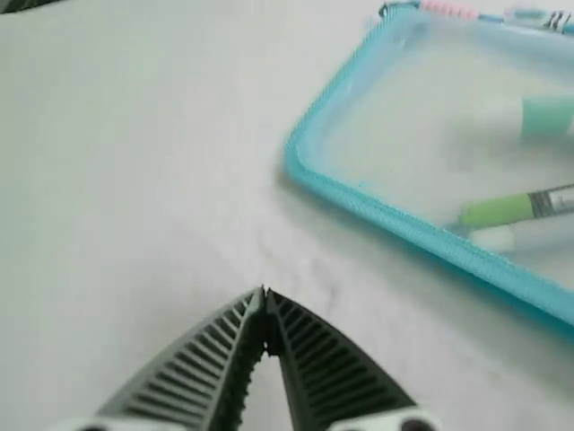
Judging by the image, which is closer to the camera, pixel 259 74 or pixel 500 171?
pixel 500 171

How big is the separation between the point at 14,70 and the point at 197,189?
0.308 m

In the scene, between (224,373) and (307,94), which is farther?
(307,94)

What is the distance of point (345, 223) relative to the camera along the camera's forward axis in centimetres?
20.1

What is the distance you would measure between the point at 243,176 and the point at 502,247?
0.457 feet

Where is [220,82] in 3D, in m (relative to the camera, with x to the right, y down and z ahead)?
(-0.049, -0.096, 0.293)

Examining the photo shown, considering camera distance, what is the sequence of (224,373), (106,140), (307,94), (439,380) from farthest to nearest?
(106,140) > (307,94) > (439,380) > (224,373)

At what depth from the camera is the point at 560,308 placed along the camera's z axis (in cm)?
14.7

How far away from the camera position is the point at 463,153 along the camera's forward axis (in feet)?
0.657

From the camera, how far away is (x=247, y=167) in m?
0.241

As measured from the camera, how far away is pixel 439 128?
21.3 cm

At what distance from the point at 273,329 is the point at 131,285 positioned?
0.438ft

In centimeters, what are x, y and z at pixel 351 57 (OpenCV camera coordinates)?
(4.1, -10.2, 26.3)

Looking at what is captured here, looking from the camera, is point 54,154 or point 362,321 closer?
point 362,321

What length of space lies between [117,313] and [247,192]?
9.5 centimetres

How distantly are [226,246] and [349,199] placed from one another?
0.229ft

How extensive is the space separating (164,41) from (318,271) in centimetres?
26.2

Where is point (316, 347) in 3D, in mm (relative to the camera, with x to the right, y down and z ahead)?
(7, 34, 103)

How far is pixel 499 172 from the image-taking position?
18.9 cm

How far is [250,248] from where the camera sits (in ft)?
0.692

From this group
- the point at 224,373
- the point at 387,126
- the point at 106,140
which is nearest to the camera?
the point at 224,373

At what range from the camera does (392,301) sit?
0.573ft

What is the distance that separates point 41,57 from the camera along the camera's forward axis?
1.334 feet
